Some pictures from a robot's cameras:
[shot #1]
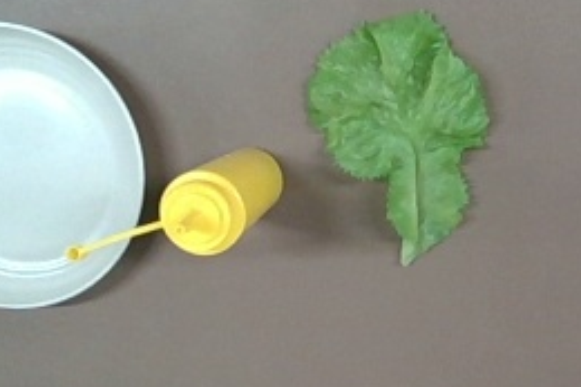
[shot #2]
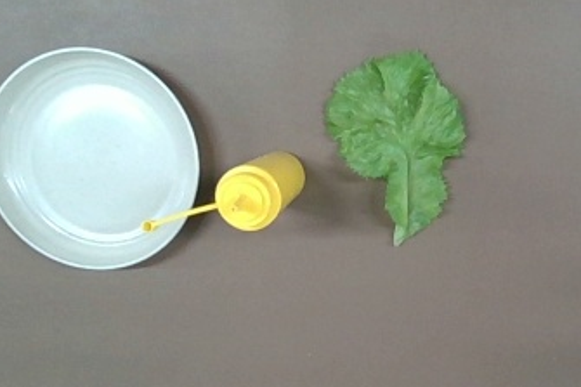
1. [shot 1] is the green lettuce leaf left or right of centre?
right
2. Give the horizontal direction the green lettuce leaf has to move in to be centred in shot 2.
left
